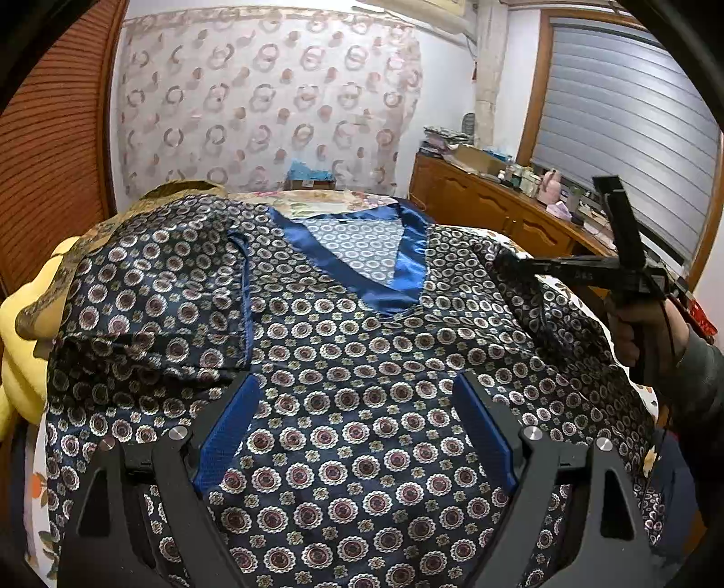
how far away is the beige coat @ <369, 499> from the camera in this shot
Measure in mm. no beige coat in view
